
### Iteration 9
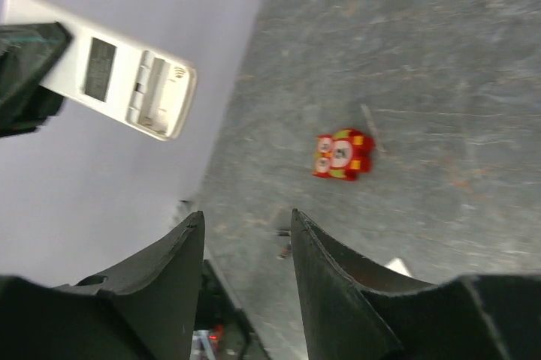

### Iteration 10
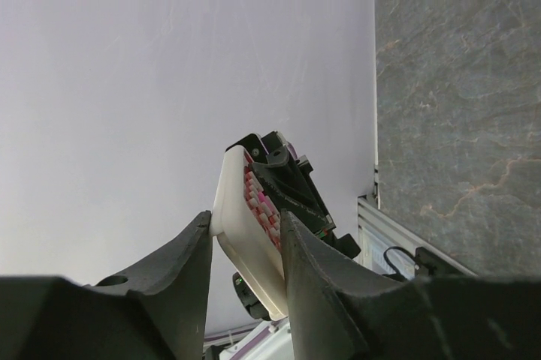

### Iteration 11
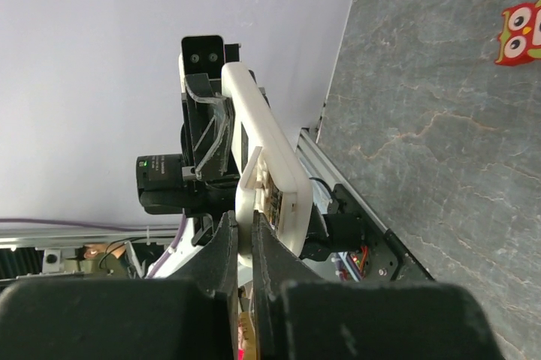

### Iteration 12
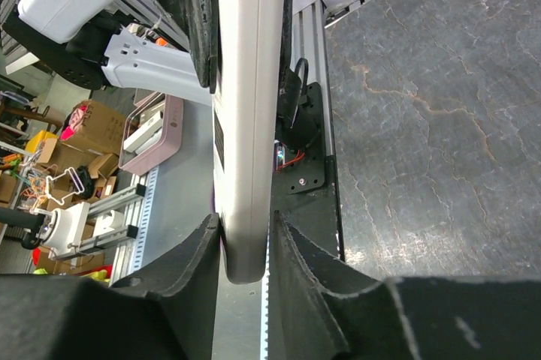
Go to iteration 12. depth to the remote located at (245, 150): 10.5 centimetres
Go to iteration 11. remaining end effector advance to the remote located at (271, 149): 2.2 centimetres
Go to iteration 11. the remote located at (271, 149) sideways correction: right by 1.1 centimetres
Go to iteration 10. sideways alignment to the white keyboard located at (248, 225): right by 0.1 centimetres
